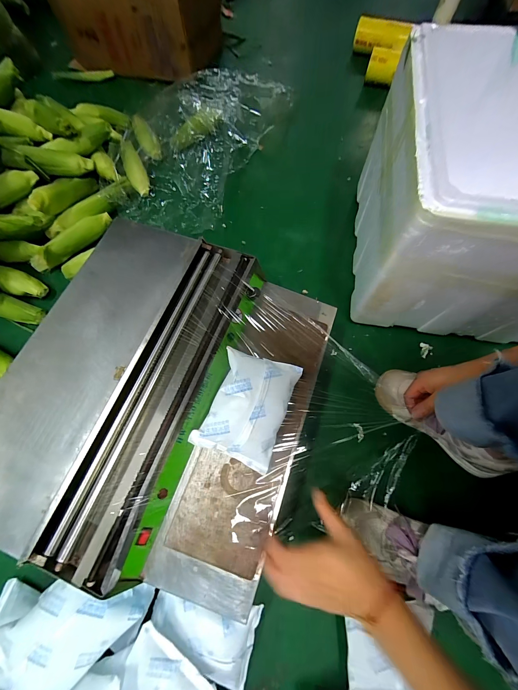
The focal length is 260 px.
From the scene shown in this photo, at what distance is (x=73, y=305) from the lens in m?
0.417

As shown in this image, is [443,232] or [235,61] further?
[235,61]

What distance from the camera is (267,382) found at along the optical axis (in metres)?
0.367

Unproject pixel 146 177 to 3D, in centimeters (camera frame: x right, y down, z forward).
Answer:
(-30.7, -45.7, 70.8)

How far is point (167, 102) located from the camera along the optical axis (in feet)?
2.493

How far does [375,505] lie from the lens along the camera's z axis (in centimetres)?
42.8

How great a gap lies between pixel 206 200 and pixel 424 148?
0.551 meters

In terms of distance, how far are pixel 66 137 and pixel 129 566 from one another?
0.974 m

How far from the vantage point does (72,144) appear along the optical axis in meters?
0.703

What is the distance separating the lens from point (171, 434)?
34.3 cm

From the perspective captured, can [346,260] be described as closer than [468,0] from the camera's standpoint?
Yes

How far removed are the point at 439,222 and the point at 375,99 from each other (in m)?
0.910

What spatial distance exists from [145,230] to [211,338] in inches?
10.05

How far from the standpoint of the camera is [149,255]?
0.460 m

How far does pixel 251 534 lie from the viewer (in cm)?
35.1

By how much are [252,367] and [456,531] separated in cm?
30.1

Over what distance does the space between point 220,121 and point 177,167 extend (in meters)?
0.205

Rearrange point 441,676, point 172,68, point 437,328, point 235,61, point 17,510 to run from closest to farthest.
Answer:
point 441,676 → point 17,510 → point 437,328 → point 172,68 → point 235,61

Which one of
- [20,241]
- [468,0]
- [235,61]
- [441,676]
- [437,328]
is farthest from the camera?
[468,0]

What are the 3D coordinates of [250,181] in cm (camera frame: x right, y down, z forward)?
(-2.6, -48.8, 77.5)

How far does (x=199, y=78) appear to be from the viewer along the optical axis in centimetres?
78.4

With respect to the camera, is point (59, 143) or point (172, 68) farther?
point (172, 68)

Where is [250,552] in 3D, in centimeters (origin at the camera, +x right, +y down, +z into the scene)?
(-1.1, 27.6, 34.5)
